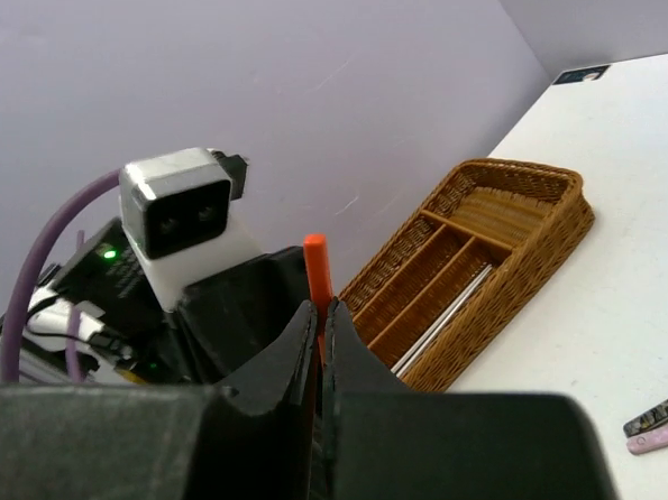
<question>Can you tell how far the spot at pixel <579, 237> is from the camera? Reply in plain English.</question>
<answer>Around 53.5 centimeters.</answer>
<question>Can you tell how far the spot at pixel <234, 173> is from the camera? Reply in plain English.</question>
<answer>Around 20.6 centimeters.</answer>
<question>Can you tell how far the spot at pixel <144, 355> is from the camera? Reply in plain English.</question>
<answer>Around 29.3 centimeters.</answer>
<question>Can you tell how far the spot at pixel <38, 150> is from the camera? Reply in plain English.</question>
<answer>Around 67.4 centimeters.</answer>
